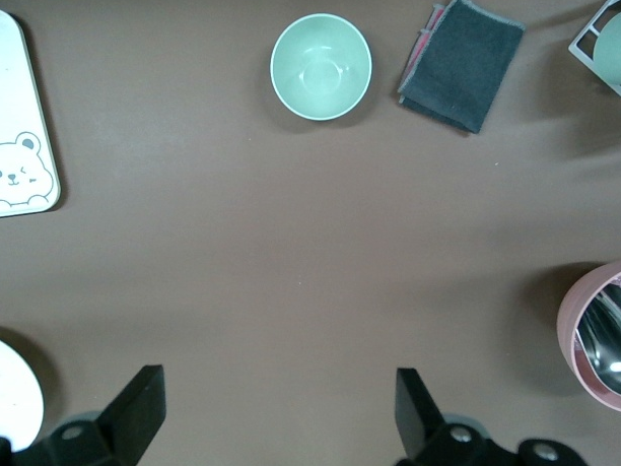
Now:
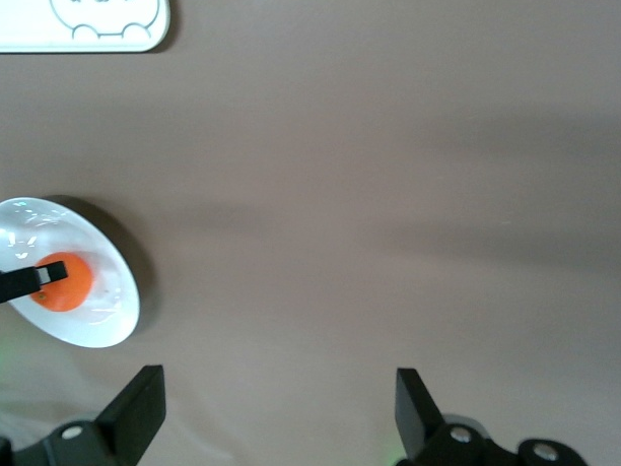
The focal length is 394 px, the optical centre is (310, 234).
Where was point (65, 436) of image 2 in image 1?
on the gripper
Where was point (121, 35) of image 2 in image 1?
[27, 203]
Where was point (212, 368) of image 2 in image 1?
hidden
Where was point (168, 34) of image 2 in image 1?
[60, 198]
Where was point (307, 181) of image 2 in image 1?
[166, 278]
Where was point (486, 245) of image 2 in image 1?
[292, 300]
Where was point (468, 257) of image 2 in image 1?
[283, 311]
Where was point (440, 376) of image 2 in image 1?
[296, 411]
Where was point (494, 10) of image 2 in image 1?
[251, 163]
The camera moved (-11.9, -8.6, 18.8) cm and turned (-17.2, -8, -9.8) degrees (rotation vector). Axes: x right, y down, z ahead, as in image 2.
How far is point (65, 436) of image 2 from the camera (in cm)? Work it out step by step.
Match in image 1: it moves with the camera, so can't triangulate
Depth by eye ≈ 10.3 cm
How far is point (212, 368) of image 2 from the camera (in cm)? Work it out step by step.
Match in image 1: hidden, so can't triangulate
Depth by eye ≈ 55.0 cm
